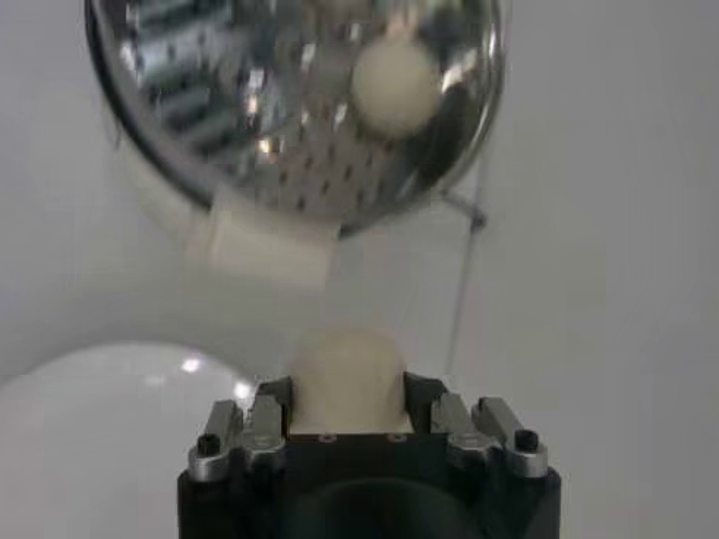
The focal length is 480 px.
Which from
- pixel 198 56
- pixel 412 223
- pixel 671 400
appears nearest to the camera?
pixel 198 56

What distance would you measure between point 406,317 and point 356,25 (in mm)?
318

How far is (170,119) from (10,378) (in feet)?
0.875

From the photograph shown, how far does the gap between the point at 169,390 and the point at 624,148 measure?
2.416 feet

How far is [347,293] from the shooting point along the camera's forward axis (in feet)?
1.794

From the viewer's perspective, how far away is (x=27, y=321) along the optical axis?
400 mm

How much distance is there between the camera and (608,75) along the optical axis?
768 millimetres

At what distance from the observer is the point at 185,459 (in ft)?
1.463

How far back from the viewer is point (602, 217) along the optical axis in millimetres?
739

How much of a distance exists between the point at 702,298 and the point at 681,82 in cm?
36.4

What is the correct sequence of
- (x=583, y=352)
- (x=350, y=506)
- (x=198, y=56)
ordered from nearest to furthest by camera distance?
(x=350, y=506) < (x=198, y=56) < (x=583, y=352)

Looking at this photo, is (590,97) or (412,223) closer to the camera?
(412,223)

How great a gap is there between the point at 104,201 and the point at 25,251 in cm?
8.0

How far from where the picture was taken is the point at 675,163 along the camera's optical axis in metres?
0.826

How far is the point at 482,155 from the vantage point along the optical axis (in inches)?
25.41

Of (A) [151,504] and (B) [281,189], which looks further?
(A) [151,504]

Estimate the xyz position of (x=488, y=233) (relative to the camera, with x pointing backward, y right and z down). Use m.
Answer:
(-0.638, 0.165, -0.046)

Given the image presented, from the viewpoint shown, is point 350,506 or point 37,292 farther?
point 37,292

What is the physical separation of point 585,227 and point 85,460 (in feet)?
2.260

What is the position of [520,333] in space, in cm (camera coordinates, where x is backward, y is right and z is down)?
(-64.9, 21.1, 8.4)

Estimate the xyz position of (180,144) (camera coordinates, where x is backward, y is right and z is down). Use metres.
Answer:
(-0.328, -0.124, -0.087)

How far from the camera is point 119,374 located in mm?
416

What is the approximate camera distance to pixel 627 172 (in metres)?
0.769
